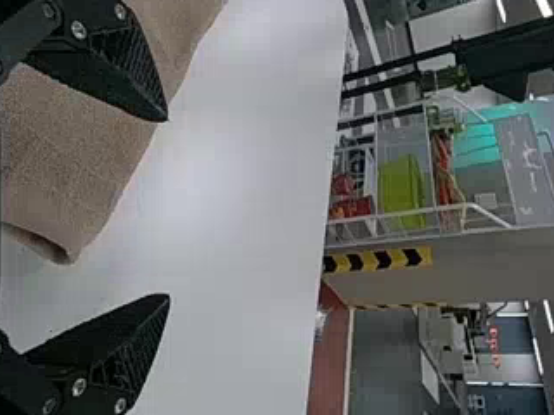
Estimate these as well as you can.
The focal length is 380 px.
(1) Please compute the straight-line distance between the surface at (513, 286) and the surface at (437, 70).
Solution: about 30.3 ft
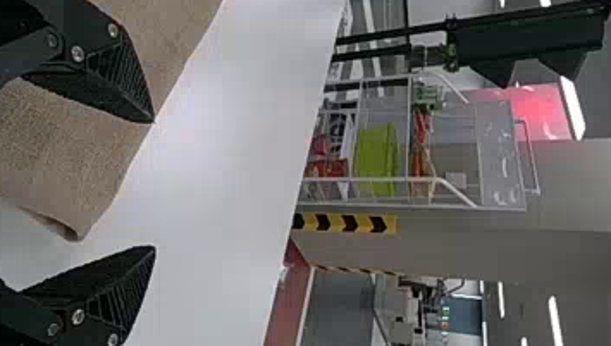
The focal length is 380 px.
(2) Please compute the straight-line distance between the surface at (302, 293) and the surface at (360, 336).
Solution: about 9.4 ft
